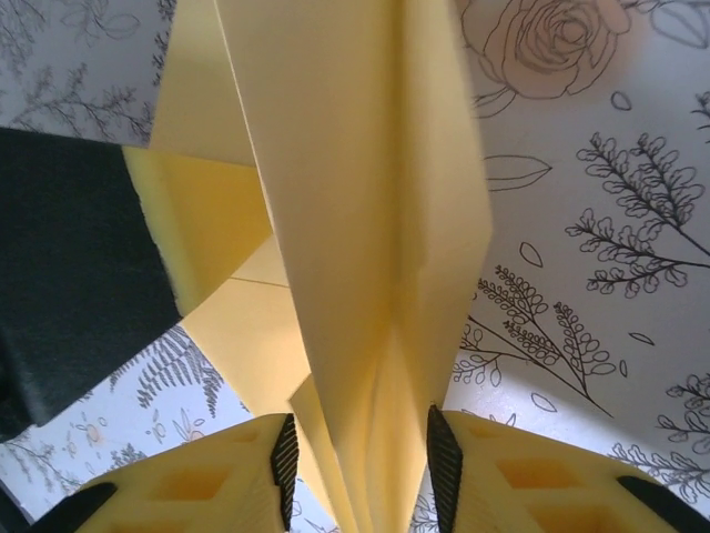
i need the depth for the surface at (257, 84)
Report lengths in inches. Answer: about 3.6 in
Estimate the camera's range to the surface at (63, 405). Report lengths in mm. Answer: about 84 mm
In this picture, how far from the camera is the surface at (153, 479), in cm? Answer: about 6.8 cm
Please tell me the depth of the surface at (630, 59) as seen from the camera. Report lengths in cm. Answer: about 8.8 cm
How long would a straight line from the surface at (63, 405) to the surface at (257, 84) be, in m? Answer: about 0.076 m
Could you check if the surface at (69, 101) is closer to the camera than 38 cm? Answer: yes
